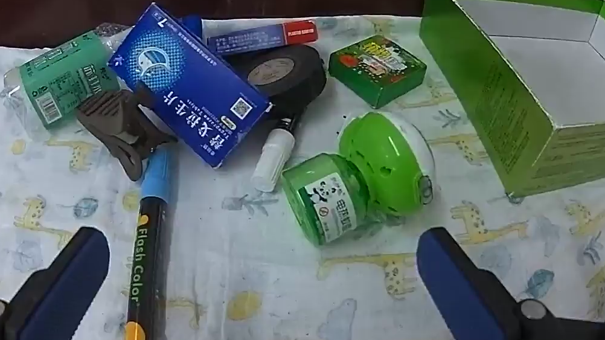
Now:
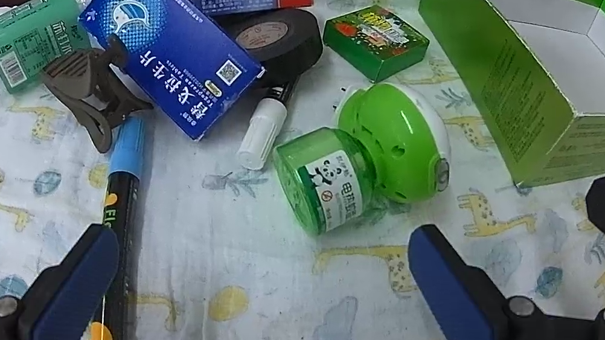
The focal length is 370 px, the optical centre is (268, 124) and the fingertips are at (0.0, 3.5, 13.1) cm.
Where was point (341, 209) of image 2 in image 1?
[337, 223]
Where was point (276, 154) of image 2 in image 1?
[282, 178]
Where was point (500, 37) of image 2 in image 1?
[488, 59]
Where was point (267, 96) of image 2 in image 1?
[277, 126]
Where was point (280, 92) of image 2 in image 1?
[288, 123]
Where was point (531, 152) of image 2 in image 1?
[519, 164]
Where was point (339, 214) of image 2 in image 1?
[335, 227]
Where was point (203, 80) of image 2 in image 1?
[219, 116]
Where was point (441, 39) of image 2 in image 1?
[440, 61]
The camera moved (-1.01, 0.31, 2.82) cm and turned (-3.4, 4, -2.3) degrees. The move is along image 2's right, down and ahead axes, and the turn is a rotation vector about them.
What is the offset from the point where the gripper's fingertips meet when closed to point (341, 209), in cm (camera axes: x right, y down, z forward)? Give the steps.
Same point in image 1: (337, 223)
Lens distortion: small
With the camera's turn undone = (337, 223) rotated by (3.4, -4, 2.3) degrees = (306, 201)
Disparity in x = 306 - 341 = -35 px
Pixels from centre = 306 - 268 = 38 px
Depth = (focal length × move right - pixels from centre × move ahead) / disparity = (370 × (-1.01) - 38 × 2.82) / (-35) = (-373.7 - 107.16) / (-35) = -480.86 / (-35) = 13.7 cm
Right of the camera ≈ 2.8 cm
Down from the camera ≈ 3.3 cm
Offset = (right, down, depth) - fingertips = (2.8, 3.3, 13.7) - (0.0, 3.5, 13.1) = (2.8, -0.2, 0.6) cm
Between the fingers? maybe
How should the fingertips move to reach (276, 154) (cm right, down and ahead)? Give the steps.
Same point in image 1: (282, 178)
Lens distortion: small
With the camera's turn undone = (282, 178) rotated by (3.4, -4, 2.3) degrees = (254, 156)
Disparity in x = 254 - 276 = -22 px
Pixels from centre = 254 - 268 = -14 px
Depth = (focal length × move right - pixels from centre × move ahead) / disparity = (370 × (-1.01) - (-14) × 2.82) / (-22) = (-373.7 - (-39.48)) / (-22) = -334.22 / (-22) = 15.2 cm
Right of the camera = (x - centre x) × depth / focal length = (276 - 268) × 15.2 / 370 = 0.3 cm
Down from the camera = (y - centre y) × depth / focal length = (154 - 124) × 15.2 / 370 = 1.2 cm
Offset = (right, down, depth) - fingertips = (0.3, 1.2, 15.2) - (0.0, 3.5, 13.1) = (0.3, -2.3, 2.1) cm
Between the fingers? no
